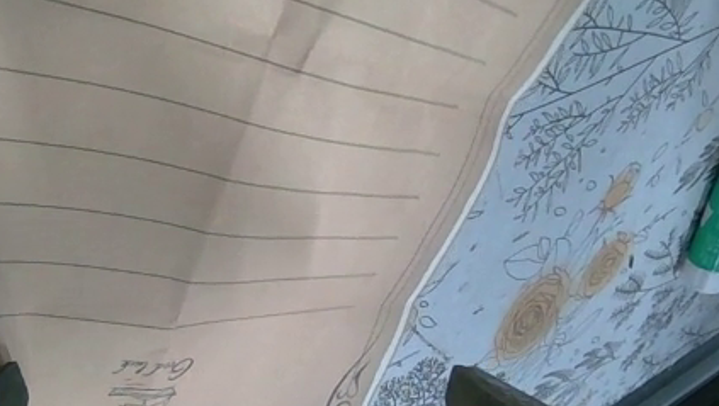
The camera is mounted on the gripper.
Query: closest to cam between the surface at column 279, row 393 and the surface at column 711, row 114? Answer in a sentence.
Result: Depth-wise, of the surface at column 279, row 393 and the surface at column 711, row 114, the nearer is the surface at column 279, row 393.
Query: Assess if the surface at column 257, row 376 is at a larger distance from the camera than the surface at column 41, row 235.
Result: yep
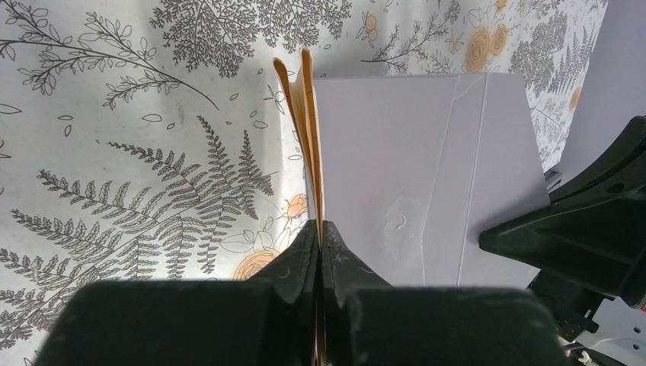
Query: closest to cam between the surface at column 537, row 113 and the surface at column 630, row 135? Answer in a sentence.
Result: Depth-wise, of the surface at column 537, row 113 and the surface at column 630, row 135, the nearer is the surface at column 630, row 135.
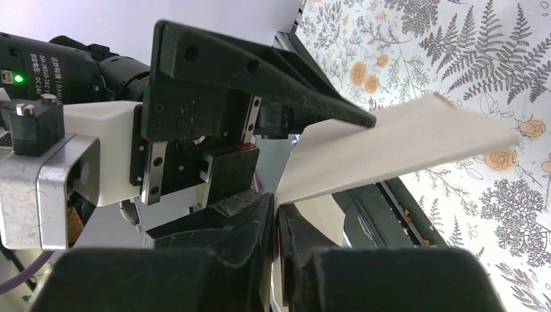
Query: closest to cam between the surface at column 525, row 138 and the surface at column 118, row 116? Answer in a sentence.
Result: Depth-wise, of the surface at column 525, row 138 and the surface at column 118, row 116, the nearer is the surface at column 118, row 116.
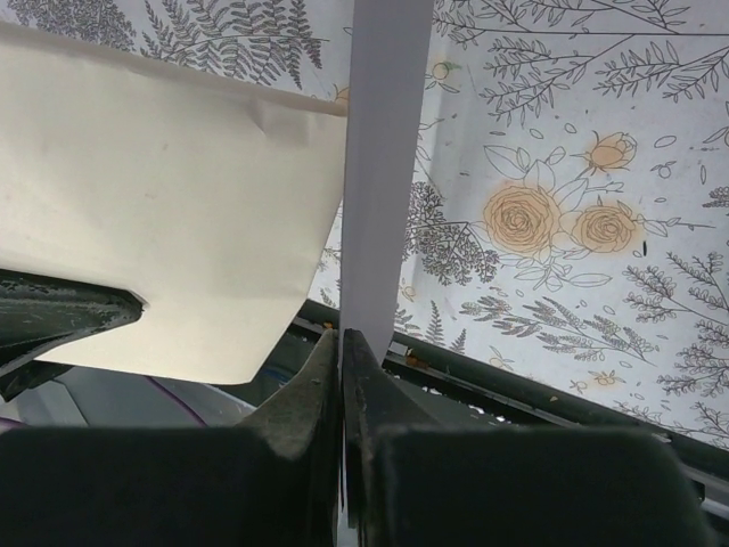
Query: closest to cam between the surface at column 70, row 336 and the surface at column 272, row 164? Answer in a sentence.
Result: Depth-wise, of the surface at column 70, row 336 and the surface at column 272, row 164, the nearer is the surface at column 272, row 164.
